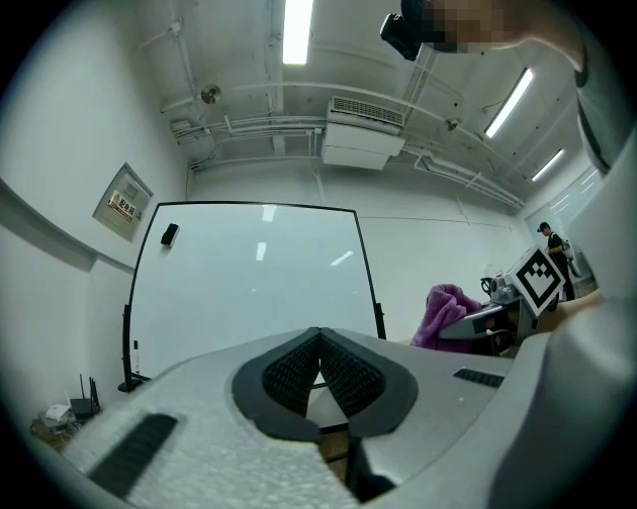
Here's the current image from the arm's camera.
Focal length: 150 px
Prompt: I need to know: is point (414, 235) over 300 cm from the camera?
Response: no

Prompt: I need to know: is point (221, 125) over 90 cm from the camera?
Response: yes

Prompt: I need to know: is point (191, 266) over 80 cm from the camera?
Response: no

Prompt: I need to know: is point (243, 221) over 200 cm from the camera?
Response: no

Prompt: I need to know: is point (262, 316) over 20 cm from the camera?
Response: yes

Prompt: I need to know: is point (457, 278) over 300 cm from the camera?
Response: no

